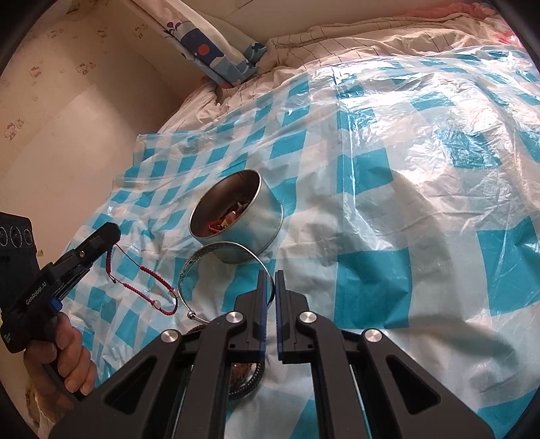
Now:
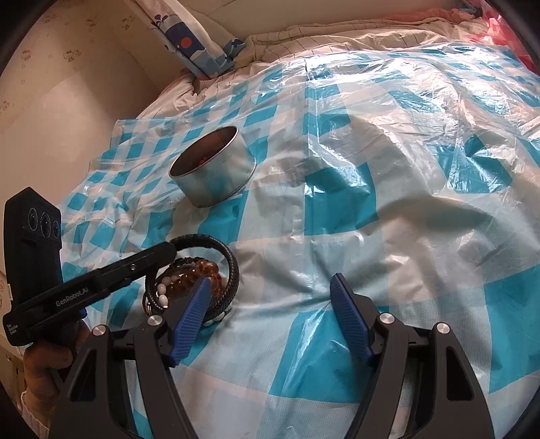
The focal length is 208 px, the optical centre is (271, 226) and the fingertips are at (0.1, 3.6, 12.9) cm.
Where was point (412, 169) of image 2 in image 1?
[455, 279]
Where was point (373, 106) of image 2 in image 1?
[419, 157]
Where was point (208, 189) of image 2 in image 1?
[233, 248]
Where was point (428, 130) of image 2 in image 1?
[480, 204]
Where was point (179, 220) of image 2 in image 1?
[205, 275]
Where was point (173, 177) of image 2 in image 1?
[195, 236]
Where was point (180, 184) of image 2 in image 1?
[205, 242]
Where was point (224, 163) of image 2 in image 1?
[248, 225]
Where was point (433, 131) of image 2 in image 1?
[485, 204]
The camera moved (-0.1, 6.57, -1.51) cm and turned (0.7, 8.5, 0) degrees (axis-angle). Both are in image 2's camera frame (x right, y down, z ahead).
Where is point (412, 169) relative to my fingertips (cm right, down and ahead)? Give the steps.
Match in image 1: (455, 279)
Lens distortion: too large to triangulate
Estimated depth ≈ 11.1 cm
Right of the camera ≈ 9.3 cm
Down from the camera ≈ -3.8 cm
From the fingertips = (right, down, depth) - fingertips = (9.3, -3.8, 11.1) - (0.1, 3.6, 12.9) = (9.2, -7.4, -1.8) cm
Between the fingers? no
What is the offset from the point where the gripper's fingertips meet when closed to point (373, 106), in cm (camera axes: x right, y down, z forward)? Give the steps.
Match in image 1: (419, 157)
Lens distortion: too large to triangulate
Estimated depth ≈ 17.0 cm
Right of the camera ≈ 10.6 cm
Down from the camera ≈ -12.4 cm
From the fingertips = (right, down, depth) - fingertips = (10.6, -12.4, 17.0) - (0.1, 3.6, 12.9) = (10.5, -16.0, 4.1) cm
Between the fingers? no
